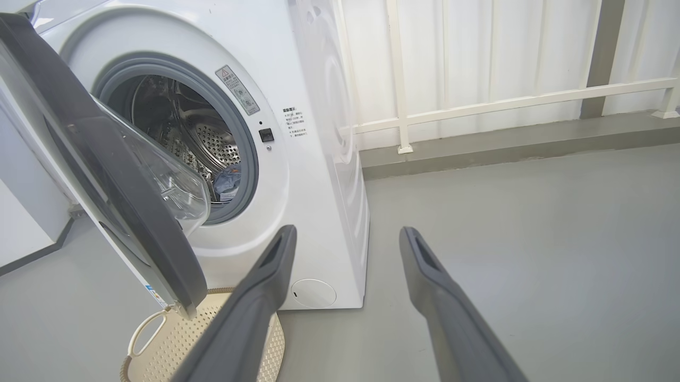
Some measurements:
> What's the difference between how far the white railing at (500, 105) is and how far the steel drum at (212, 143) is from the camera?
301 millimetres
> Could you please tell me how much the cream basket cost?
Sorry, the photo can't show its price.
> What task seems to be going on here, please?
Loading or unloading laundry
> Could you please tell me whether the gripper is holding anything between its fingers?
No, there is nothing between the gripper's fingers.
